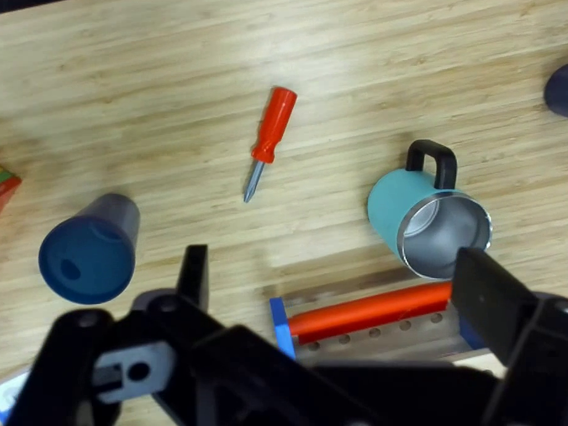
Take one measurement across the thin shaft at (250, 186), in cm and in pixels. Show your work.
Real size: about 5.1 cm
Opposite edges: (245, 202), (260, 162)
Size in the image = sqrt((260 - 245)^2 + (202 - 162)^2) = 43 px
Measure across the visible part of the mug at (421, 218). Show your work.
Real size: about 9.0 cm
Opposite edges: (388, 247), (457, 189)
Size in the image = sqrt((457 - 388)^2 + (247 - 189)^2) = 90 px
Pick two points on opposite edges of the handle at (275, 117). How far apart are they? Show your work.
Real size: about 8.2 cm
Opposite edges: (261, 161), (286, 88)
Size in the image = sqrt((286 - 261)^2 + (161 - 88)^2) = 77 px
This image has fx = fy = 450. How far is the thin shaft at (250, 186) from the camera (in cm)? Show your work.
Distance = focal length * real size / size in the image = 450 * 5.1 / 43 = 53.4 cm
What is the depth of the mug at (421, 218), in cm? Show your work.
Distance = focal length * real size / size in the image = 450 * 9.0 / 90 = 45.0 cm
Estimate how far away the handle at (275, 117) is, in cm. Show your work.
Distance = focal length * real size / size in the image = 450 * 8.2 / 77 = 47.9 cm
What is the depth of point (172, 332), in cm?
10.4
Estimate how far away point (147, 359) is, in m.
0.113
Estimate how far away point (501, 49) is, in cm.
50.2
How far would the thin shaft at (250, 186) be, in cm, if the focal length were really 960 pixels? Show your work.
Distance = focal length * real size / size in the image = 960 * 5.1 / 43 = 113.9 cm
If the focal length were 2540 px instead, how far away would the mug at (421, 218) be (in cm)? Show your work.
Distance = focal length * real size / size in the image = 2540 * 9.0 / 90 = 254.0 cm
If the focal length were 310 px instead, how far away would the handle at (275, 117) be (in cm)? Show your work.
Distance = focal length * real size / size in the image = 310 * 8.2 / 77 = 33.0 cm
